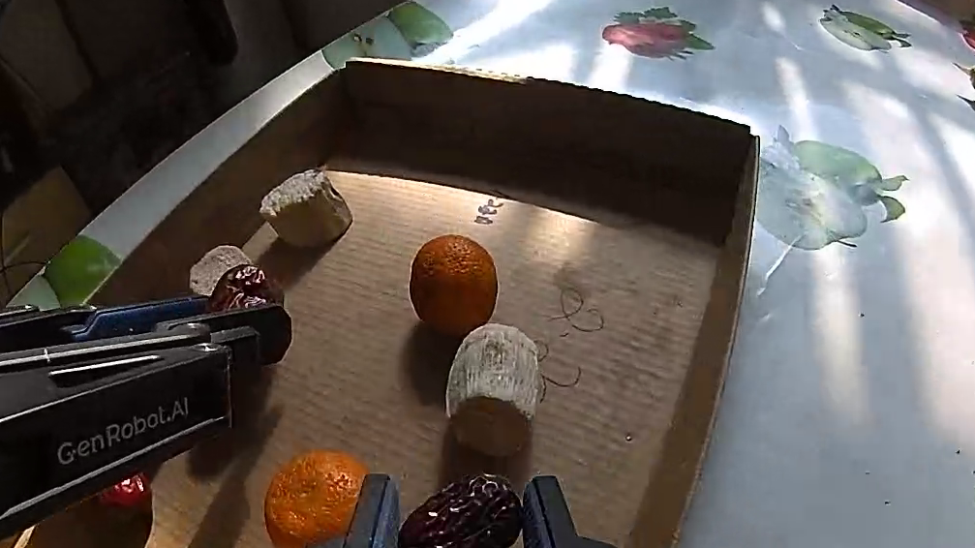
Query: What's the actual width across the beige crumbly block at pixel (304, 208)? Reply in plain English.
Result: 1.2 inches
Query: which one is more distant the beige crumbly block at pixel (304, 208) or the darker brown date at pixel (465, 523)
Reply in plain English.
Result: Probably the beige crumbly block.
